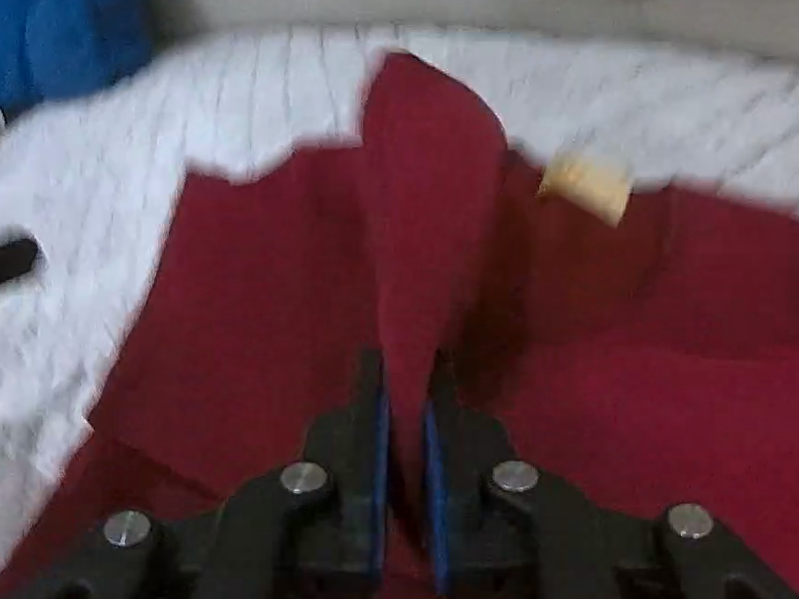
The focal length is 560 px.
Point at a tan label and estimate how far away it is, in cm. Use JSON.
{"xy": [581, 184], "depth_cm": 23.6}
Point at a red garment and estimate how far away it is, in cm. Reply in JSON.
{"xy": [742, 374], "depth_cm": 15.7}
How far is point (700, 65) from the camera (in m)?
0.293
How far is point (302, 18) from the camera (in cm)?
51.1
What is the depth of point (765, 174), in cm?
22.3
